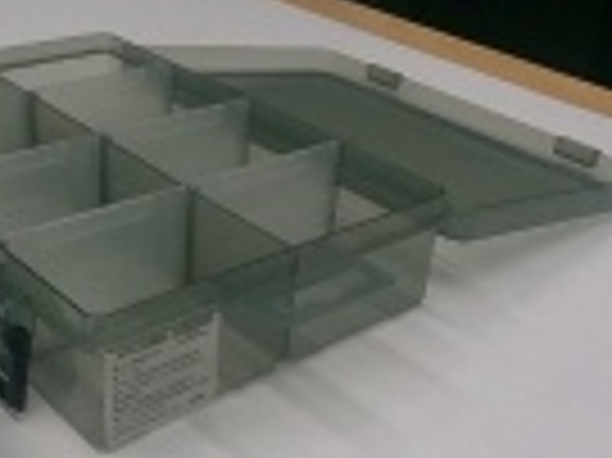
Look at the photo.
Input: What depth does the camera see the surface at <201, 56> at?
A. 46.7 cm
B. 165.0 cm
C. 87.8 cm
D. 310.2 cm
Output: A
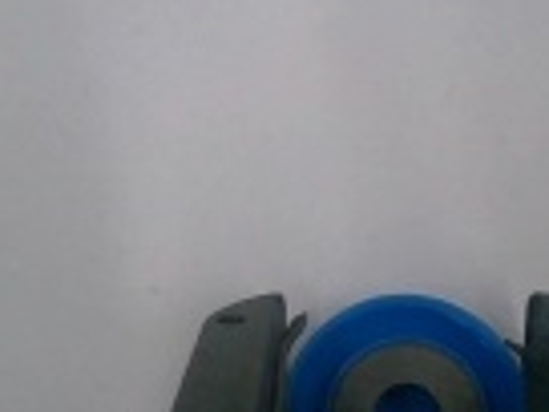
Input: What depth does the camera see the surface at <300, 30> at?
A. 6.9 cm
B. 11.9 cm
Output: B
